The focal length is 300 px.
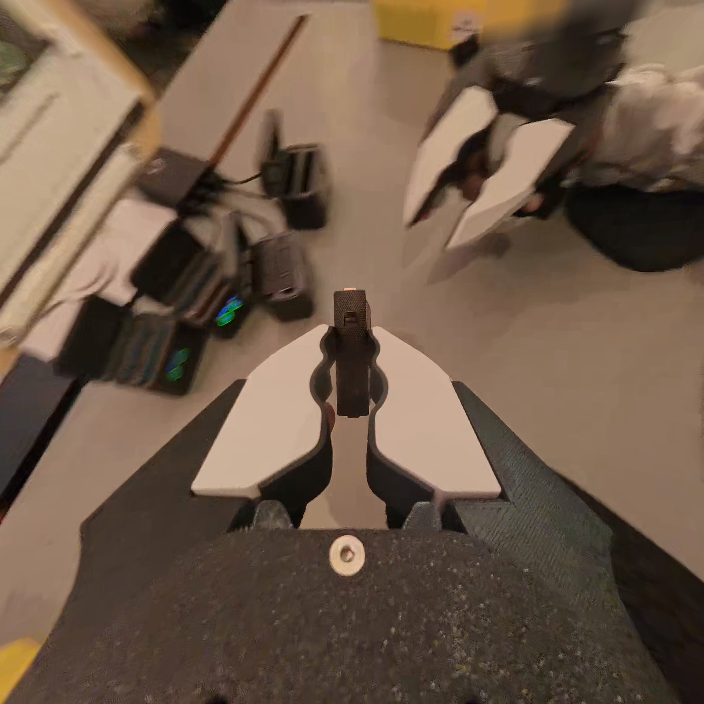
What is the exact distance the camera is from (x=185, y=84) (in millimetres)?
479

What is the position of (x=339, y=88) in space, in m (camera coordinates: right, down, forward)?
(-0.018, -0.373, 0.418)

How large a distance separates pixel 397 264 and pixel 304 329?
123 mm

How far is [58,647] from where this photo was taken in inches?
1.65

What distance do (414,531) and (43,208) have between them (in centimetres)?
36.7

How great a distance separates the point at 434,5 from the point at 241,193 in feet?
1.09

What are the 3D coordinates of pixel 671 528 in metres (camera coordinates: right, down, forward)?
(0.236, 0.130, 0.218)

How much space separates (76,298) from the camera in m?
0.37

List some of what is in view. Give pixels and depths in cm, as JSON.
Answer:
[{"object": "black battery", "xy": [350, 316], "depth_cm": 13.5}]

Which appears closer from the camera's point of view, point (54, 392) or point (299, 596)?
point (299, 596)

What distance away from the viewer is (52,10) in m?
0.24

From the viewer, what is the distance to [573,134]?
0.17 metres

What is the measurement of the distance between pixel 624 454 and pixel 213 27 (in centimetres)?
84.0

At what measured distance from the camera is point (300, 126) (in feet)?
1.34

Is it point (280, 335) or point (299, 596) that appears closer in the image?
point (299, 596)

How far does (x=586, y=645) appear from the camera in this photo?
0.133ft

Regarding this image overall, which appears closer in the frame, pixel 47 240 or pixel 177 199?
pixel 47 240

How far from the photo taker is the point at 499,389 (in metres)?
0.27
